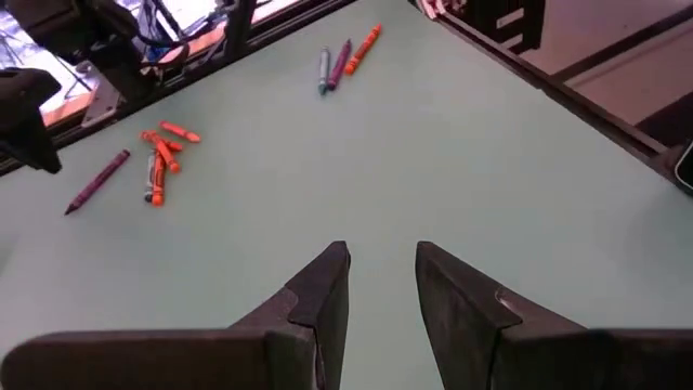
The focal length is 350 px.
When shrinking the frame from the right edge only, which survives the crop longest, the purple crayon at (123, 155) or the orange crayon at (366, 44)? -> the purple crayon
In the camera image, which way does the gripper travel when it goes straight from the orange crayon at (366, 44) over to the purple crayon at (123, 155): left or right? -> left
